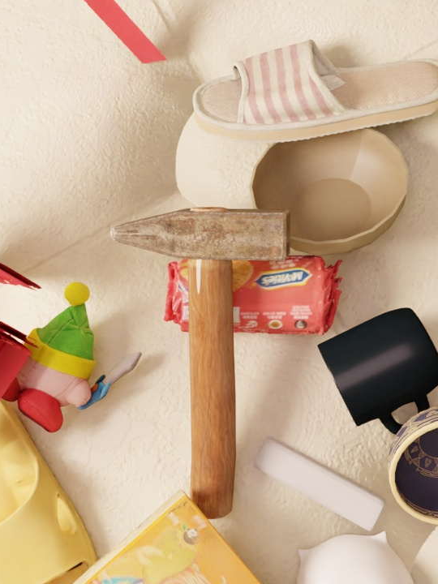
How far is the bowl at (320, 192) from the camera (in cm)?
73.2
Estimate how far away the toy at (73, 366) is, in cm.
74.5
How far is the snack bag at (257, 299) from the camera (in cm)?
73.2
